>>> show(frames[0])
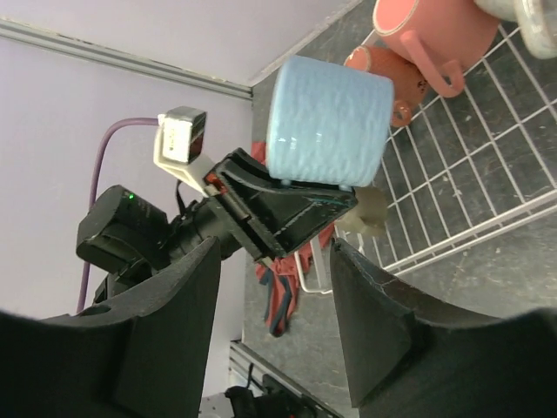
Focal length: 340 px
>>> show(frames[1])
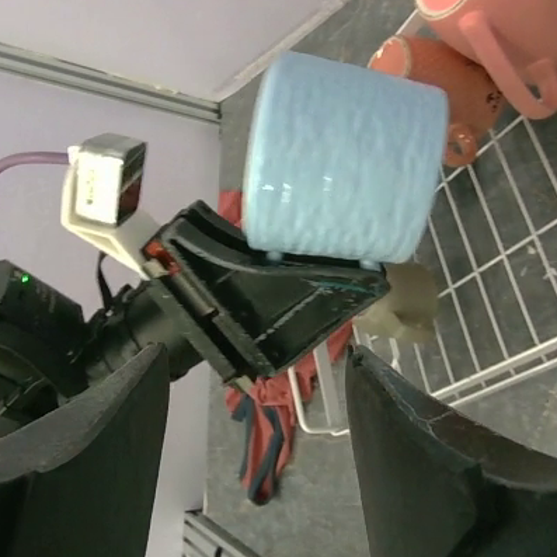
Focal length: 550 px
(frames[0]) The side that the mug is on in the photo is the right.
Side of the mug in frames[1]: right.
